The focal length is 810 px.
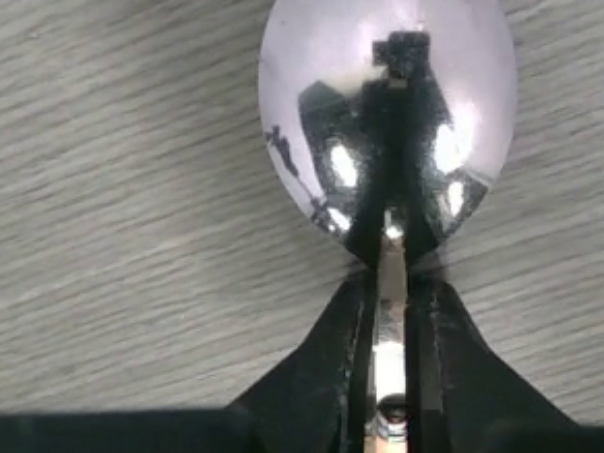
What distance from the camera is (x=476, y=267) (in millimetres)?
145

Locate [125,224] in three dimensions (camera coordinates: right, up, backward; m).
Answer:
(-0.030, 0.000, -0.145)

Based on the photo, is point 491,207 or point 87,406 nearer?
point 491,207

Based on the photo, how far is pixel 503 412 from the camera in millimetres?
83

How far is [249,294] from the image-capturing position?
0.501 feet

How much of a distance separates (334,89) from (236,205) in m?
0.033

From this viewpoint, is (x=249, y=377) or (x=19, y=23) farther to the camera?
(x=249, y=377)

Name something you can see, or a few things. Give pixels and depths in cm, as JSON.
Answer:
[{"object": "spoon", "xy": [389, 98], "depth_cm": 11.6}]

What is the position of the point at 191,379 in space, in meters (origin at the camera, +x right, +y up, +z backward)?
(-0.022, -0.030, -0.167)

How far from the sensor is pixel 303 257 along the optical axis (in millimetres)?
147

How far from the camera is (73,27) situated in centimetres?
12.5

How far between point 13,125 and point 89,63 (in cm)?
1.8

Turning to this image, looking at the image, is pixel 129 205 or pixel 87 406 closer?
pixel 129 205

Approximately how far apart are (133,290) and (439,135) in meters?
0.067

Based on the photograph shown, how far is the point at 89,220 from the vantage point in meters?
0.145

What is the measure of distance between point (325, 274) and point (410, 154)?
3.7 cm

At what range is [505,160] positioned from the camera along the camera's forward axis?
125mm

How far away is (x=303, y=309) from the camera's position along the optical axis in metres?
0.154
